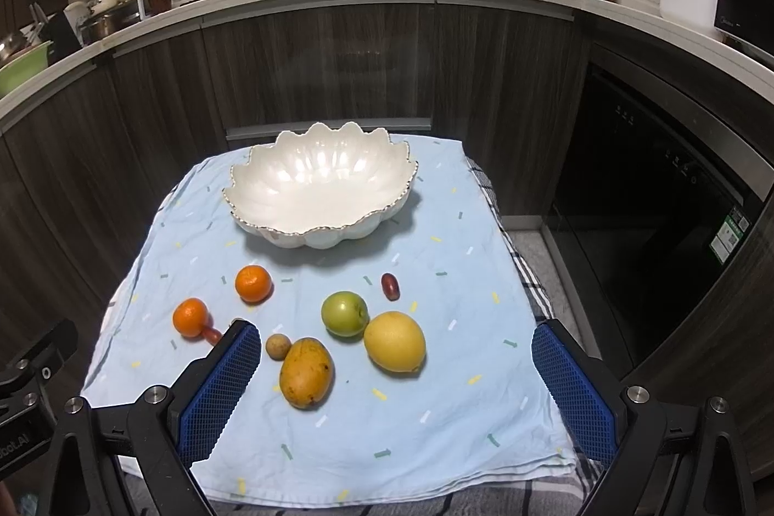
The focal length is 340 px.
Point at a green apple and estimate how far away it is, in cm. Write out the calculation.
Location: (343, 313)
Edges: (321, 315), (368, 315)
Span in the image = 368 - 321 = 47 px
Actual span ≈ 4.7 cm
Distance from the camera = focal length × actual span / span in the image = 340 × 4.7 / 47 = 34.0 cm
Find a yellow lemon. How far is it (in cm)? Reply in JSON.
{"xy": [393, 342], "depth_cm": 29.0}
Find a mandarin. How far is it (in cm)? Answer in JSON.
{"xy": [252, 284], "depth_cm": 36.0}
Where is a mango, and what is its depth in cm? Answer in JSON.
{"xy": [306, 371], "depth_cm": 27.7}
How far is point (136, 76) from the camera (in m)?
0.697
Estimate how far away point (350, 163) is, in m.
0.561
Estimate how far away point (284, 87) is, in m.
0.777
